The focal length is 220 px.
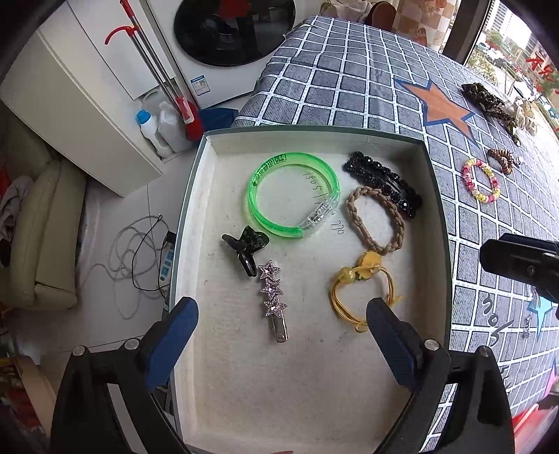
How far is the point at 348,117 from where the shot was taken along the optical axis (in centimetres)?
21.4

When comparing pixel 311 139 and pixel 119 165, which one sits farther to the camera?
pixel 119 165

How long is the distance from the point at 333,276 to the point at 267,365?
89mm

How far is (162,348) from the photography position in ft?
0.225

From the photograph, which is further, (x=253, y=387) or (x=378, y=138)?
(x=378, y=138)

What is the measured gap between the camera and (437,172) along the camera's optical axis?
187 millimetres

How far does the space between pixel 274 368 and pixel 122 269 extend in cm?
96.2

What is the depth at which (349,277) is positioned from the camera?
155mm

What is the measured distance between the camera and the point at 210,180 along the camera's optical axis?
0.648ft

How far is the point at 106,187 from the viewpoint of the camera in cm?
91.8

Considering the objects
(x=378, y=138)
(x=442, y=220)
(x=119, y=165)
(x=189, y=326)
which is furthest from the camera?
(x=119, y=165)

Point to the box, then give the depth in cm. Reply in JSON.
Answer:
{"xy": [195, 195], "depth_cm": 17.4}

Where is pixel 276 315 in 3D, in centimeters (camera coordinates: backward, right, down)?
(-15.7, -0.4, 5.8)

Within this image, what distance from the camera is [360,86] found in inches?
8.87

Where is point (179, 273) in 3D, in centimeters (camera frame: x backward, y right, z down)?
(-15.1, -7.9, 2.7)

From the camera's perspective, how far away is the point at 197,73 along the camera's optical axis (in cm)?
70.9

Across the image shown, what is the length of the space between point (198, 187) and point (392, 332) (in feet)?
0.587

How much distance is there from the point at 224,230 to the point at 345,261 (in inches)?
4.19
